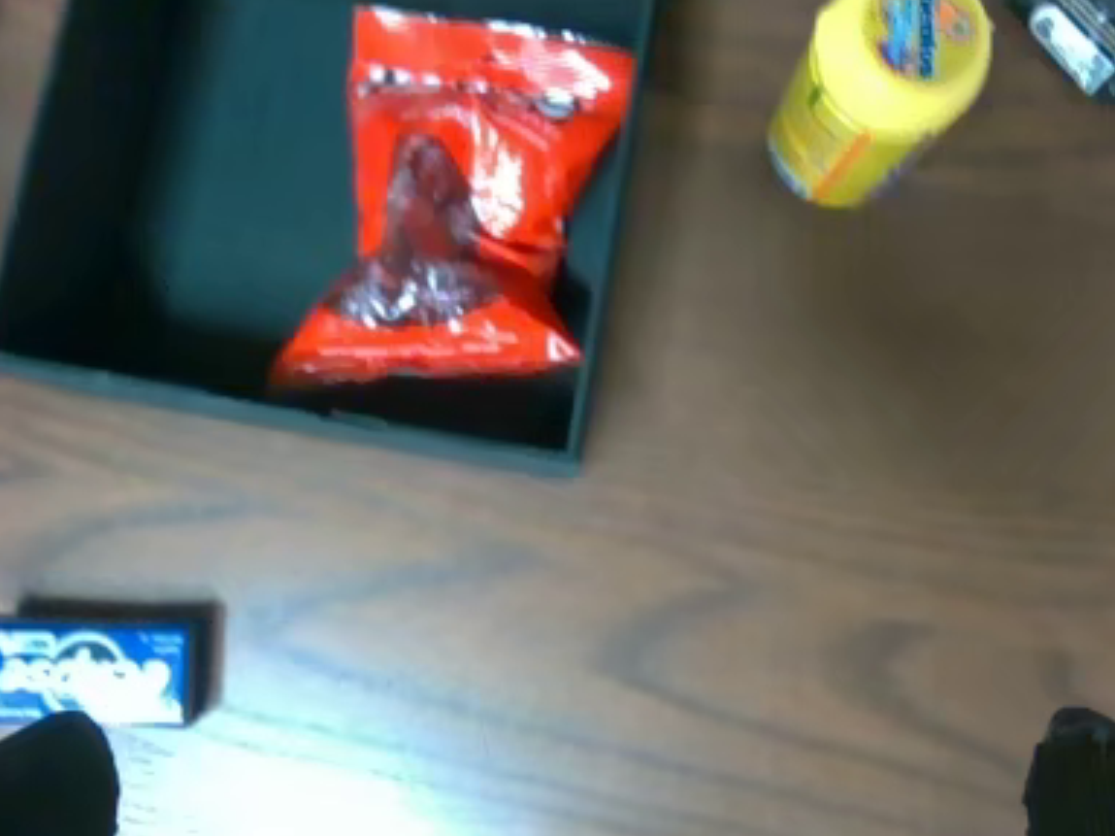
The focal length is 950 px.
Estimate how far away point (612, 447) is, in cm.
37.6
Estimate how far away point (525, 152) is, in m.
0.347
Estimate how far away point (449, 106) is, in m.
0.345
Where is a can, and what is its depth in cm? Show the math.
Position in the image: (886, 83)
Edge pixels: (817, 23), (934, 141)
Size in the image = √((934 − 817)² + (141 − 23)²) = 166 px
Physical size ≈ 5.5 cm
Distance from the camera = focal length × physical size / size in the image = 950 × 5.5 / 166 = 31.5 cm
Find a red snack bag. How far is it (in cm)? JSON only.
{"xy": [493, 103], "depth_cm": 34.8}
